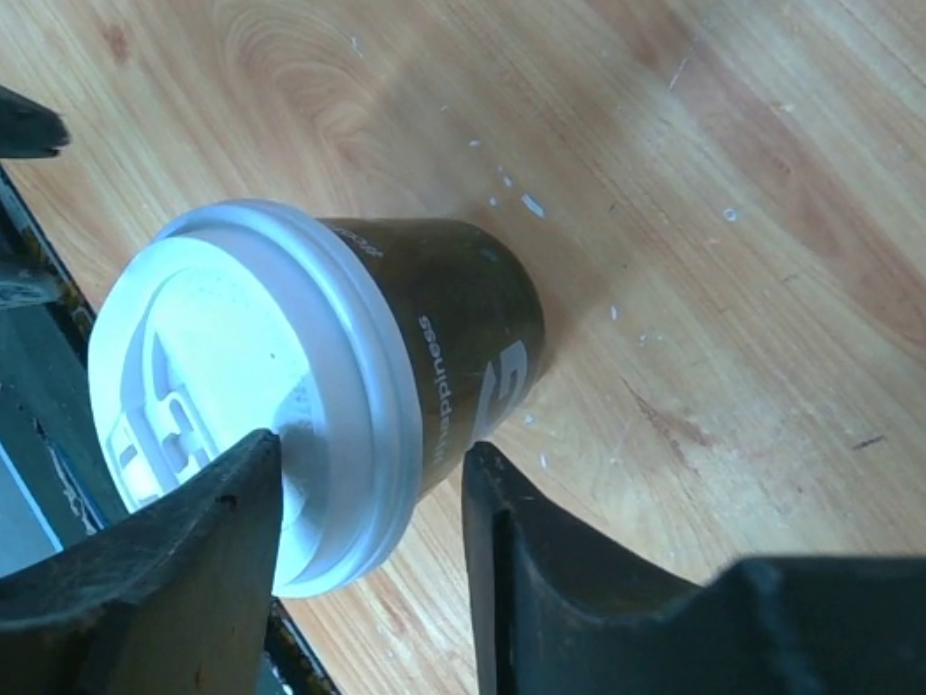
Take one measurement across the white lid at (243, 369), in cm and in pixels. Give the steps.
Actual size ≈ 8.3 cm
Endpoints: (191, 212), (318, 592)
Size in the image = √((318 - 191)² + (592 - 212)²) = 401 px
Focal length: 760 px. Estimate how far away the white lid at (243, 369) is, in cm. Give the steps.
Depth = focal length · actual size / size in the image = 760 · 8.3 / 401 = 15.7 cm
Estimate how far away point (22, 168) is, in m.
0.377
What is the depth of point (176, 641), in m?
0.083
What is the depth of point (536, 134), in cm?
21.3
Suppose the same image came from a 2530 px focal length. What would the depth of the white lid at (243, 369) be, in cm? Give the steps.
Depth = focal length · actual size / size in the image = 2530 · 8.3 / 401 = 52.4 cm
